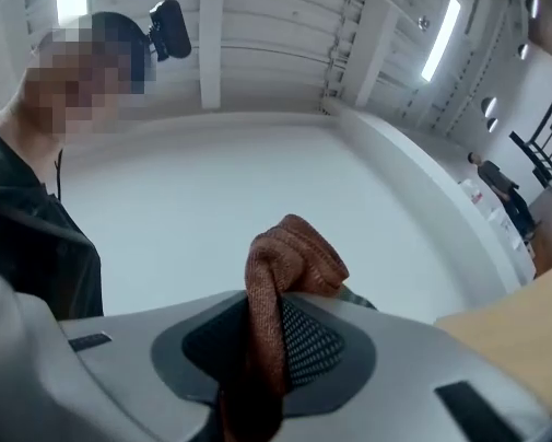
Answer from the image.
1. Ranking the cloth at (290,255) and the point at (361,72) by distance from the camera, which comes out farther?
point at (361,72)
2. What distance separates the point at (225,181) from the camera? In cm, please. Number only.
89.9
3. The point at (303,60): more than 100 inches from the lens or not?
no
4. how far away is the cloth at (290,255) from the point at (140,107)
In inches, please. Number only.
77.1
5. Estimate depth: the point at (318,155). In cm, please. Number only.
121.6
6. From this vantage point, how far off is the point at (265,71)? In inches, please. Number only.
49.0
